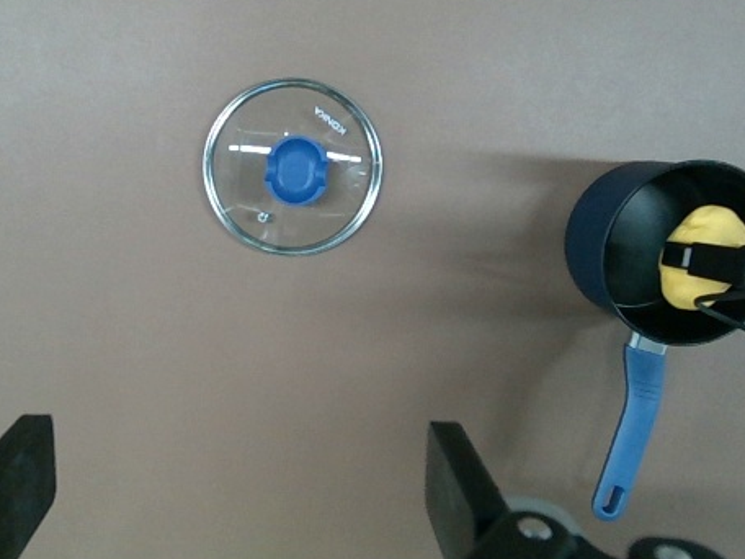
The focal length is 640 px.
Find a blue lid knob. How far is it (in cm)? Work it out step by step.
Pixel: (296, 170)
Edge pixels: (294, 203), (299, 136)
Span in pixels = √((299 - 294)² + (203 - 136)²) = 67 px
Real span ≈ 6.0 cm
Depth = focal length · real span / span in pixels = 640 · 6.0 / 67 = 57.3 cm
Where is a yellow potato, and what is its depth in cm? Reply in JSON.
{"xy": [713, 223], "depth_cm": 53.3}
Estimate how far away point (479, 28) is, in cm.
61.0
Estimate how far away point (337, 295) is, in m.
0.64
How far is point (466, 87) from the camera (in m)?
0.62
